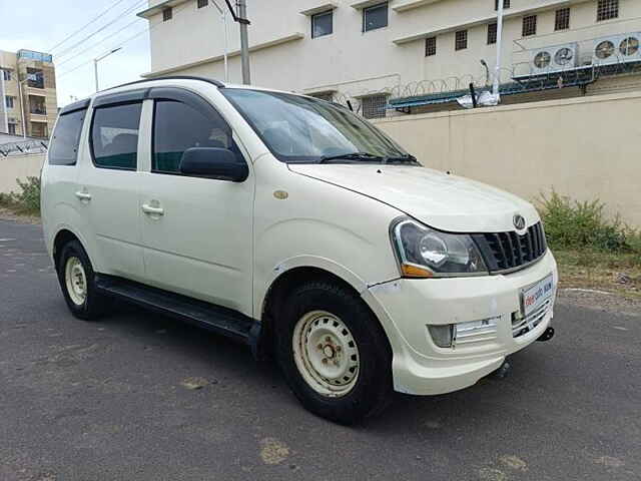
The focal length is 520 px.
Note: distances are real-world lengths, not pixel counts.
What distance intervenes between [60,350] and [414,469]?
9.80 feet

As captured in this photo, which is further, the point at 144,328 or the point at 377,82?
the point at 377,82

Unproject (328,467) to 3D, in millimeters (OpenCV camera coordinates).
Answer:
(36, 1099, 2529)

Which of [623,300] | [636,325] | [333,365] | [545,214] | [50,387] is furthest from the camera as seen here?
[545,214]

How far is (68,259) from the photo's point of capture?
497 centimetres

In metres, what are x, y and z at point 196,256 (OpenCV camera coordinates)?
(-0.82, 0.10, 3.46)

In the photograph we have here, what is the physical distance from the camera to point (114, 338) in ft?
14.4

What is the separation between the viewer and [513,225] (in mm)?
2869

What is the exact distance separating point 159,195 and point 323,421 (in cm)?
190

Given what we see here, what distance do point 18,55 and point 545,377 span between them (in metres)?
71.5

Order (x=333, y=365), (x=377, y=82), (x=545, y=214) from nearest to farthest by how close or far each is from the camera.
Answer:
(x=333, y=365) < (x=545, y=214) < (x=377, y=82)

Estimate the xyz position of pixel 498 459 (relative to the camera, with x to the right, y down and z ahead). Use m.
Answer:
(0.88, 1.08, 2.59)

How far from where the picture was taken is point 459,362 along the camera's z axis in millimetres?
2555

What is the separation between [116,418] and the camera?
3010 mm

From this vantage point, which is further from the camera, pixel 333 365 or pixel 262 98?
pixel 262 98

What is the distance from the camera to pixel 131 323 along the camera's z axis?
4.82 m

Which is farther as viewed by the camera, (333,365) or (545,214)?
(545,214)

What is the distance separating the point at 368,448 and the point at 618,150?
23.8 feet

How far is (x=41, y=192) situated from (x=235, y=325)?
121 inches

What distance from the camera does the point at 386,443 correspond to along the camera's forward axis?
273 centimetres

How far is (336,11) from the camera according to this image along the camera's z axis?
74.7 feet

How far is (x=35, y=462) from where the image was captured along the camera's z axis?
2.59 meters

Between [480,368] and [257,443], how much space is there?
3.98 ft
